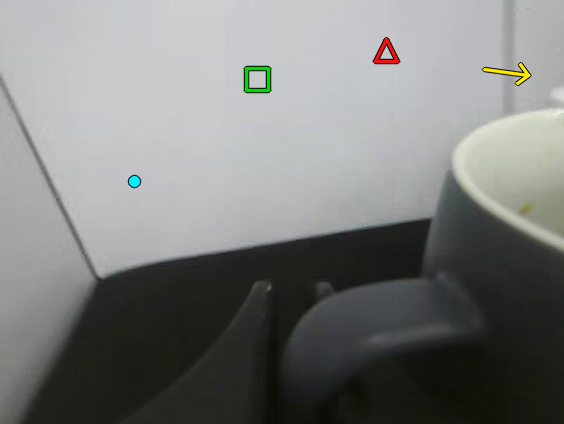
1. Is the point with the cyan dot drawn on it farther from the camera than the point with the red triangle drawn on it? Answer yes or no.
yes
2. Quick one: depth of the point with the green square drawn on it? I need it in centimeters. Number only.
34.8
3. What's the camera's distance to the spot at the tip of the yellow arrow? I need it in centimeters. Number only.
33.6
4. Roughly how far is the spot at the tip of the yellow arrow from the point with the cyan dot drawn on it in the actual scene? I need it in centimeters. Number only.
33.4
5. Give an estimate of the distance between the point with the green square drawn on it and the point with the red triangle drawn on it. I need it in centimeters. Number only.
10.2
